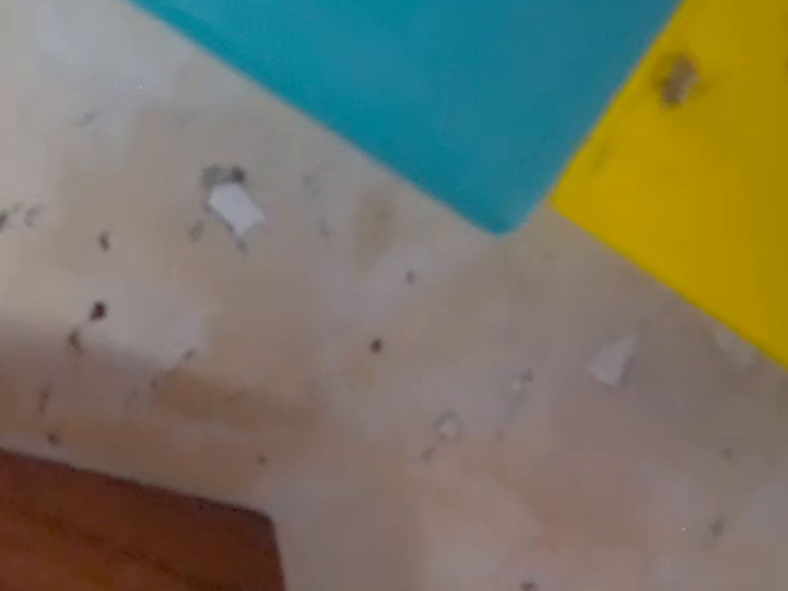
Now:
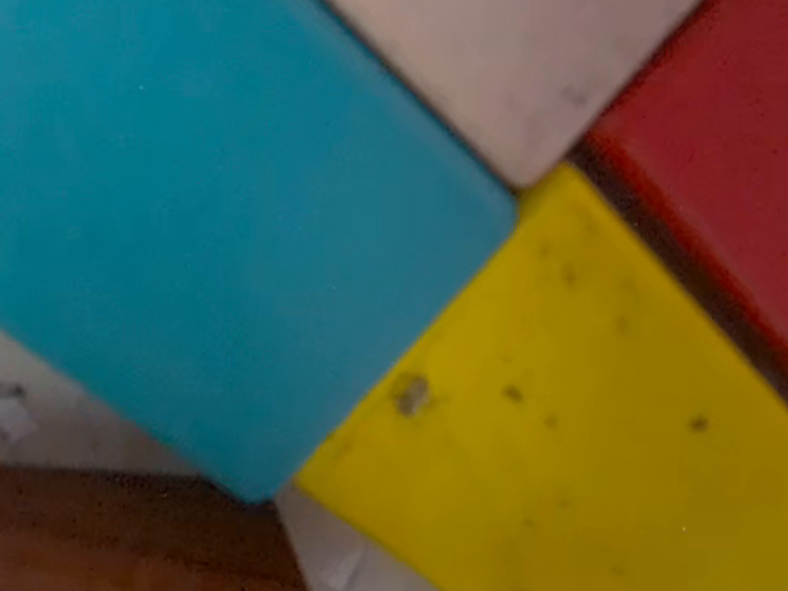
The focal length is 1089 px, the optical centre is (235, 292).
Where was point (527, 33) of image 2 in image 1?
out of view
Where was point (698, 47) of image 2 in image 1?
out of view
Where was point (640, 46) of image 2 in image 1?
out of view
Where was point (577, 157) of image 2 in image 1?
out of view
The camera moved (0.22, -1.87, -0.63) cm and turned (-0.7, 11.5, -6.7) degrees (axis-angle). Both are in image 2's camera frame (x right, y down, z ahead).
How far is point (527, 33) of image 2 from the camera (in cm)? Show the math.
Same point in image 1: out of view, so can't triangulate
Depth ≈ 7.4 cm
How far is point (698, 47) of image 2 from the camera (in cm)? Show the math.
Same point in image 1: out of view, so can't triangulate
Depth ≈ 7.8 cm
